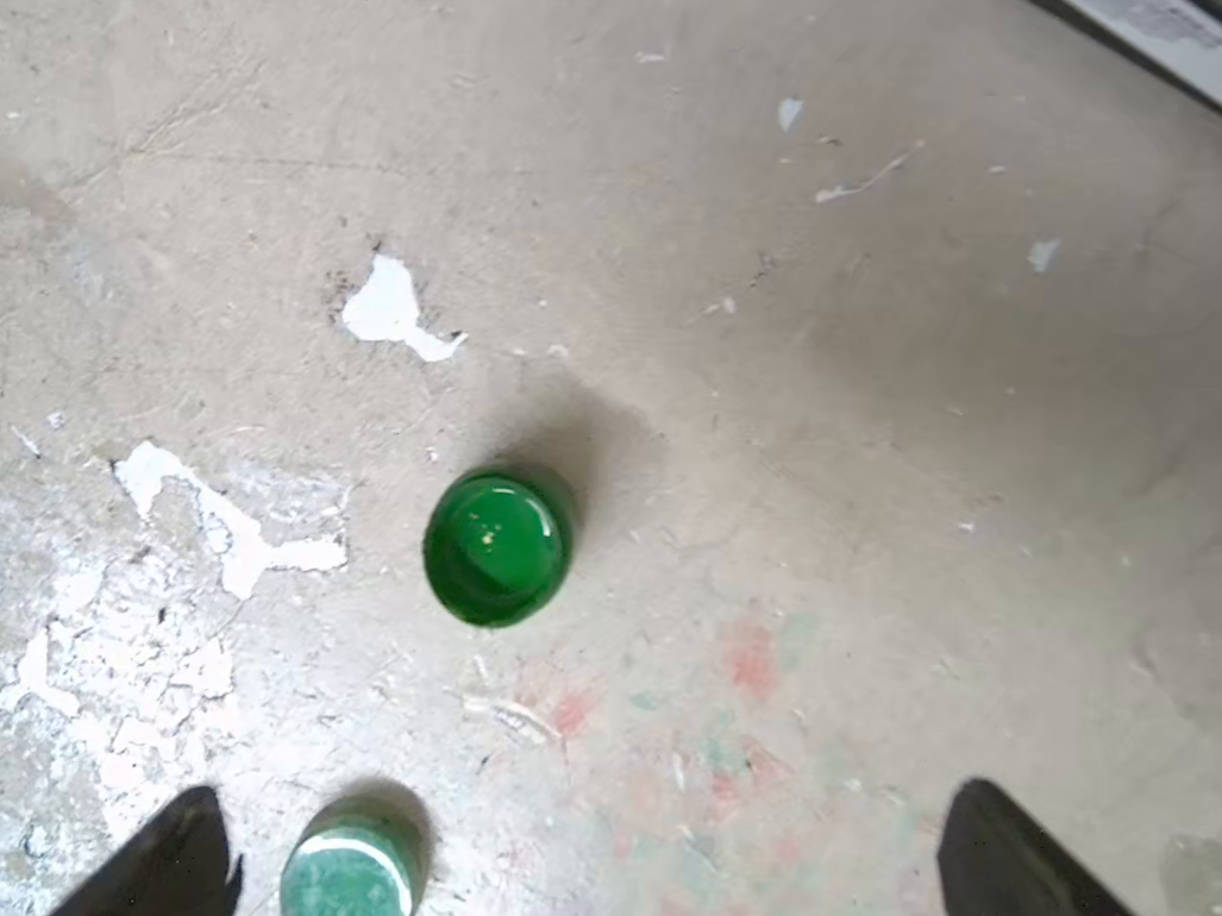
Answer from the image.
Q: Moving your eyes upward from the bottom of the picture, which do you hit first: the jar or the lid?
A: the lid
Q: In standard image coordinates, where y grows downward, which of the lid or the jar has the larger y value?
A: the lid
